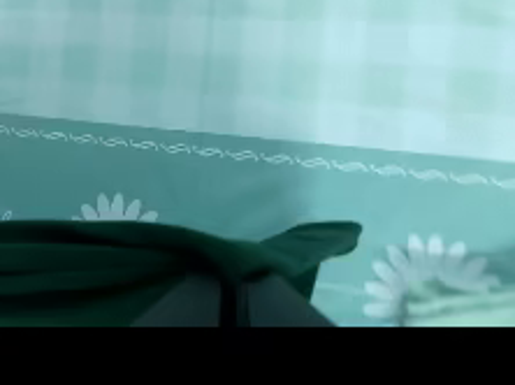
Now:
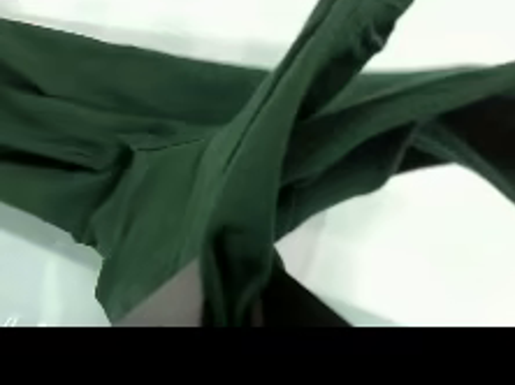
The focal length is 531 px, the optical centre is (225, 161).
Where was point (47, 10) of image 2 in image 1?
out of view
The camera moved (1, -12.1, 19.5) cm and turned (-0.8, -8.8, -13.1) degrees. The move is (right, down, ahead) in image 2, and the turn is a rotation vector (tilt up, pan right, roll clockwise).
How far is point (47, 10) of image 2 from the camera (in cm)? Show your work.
Match in image 1: out of view, so can't triangulate
Depth by eye ≈ 43.8 cm
